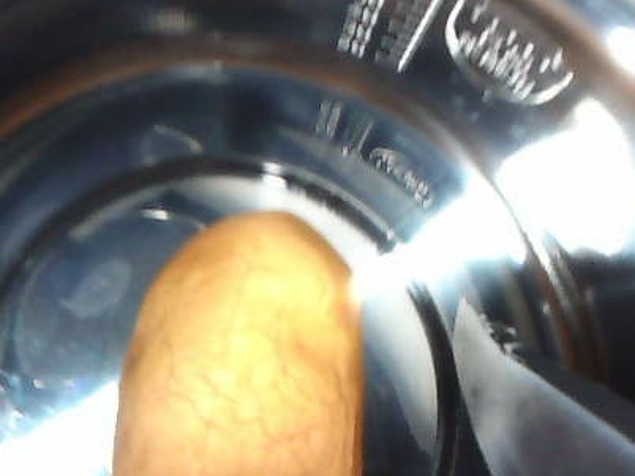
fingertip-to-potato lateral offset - right by 0.5cm
